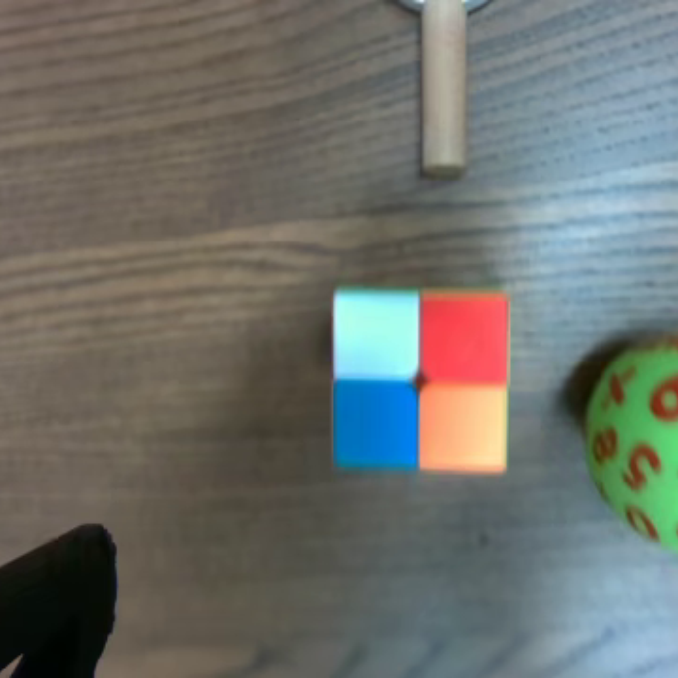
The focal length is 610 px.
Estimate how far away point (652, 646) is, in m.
0.224
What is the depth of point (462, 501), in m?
0.225
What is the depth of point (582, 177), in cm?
20.8
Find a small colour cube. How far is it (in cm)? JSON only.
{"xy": [417, 338], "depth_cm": 16.9}
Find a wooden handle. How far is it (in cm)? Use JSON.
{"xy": [447, 95], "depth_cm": 19.4}
